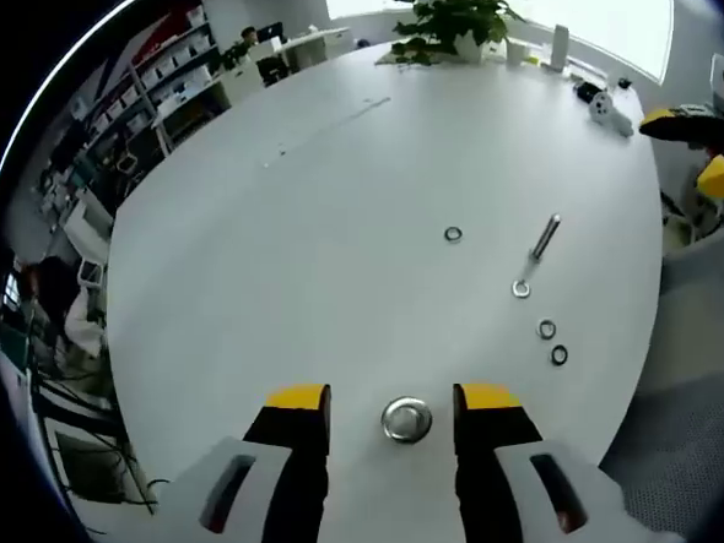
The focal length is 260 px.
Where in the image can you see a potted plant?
(447, 16)

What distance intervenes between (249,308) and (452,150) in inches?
13.28

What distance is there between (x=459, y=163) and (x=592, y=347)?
27.8cm

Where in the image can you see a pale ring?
(547, 329)

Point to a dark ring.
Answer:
(560, 356)

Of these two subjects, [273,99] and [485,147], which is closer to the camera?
[485,147]

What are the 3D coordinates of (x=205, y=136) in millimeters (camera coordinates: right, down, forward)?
(-500, -414, 624)

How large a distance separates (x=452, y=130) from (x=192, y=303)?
46.0 centimetres

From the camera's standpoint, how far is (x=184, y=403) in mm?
217

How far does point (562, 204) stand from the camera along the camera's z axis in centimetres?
24.8

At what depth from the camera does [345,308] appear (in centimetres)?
24.1

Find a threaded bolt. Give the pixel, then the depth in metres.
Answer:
[543,238], 0.198 metres

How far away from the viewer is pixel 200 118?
303.3 centimetres

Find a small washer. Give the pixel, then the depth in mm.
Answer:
(520, 288), 212 mm

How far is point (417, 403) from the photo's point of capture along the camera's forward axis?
6.71 inches

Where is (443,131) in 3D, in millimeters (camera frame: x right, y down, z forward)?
(127, -226, 361)

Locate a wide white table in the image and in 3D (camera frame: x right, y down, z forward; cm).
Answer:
(286, 216), at (-9.8, -7.1, 32.2)

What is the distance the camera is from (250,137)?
49.9 centimetres

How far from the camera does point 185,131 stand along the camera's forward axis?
3.00 m

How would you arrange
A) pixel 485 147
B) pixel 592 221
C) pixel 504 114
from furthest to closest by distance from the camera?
pixel 504 114
pixel 485 147
pixel 592 221

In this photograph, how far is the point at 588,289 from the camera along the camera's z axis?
0.19 meters

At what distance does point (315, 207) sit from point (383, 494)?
0.32m

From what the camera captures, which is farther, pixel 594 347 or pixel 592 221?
pixel 592 221
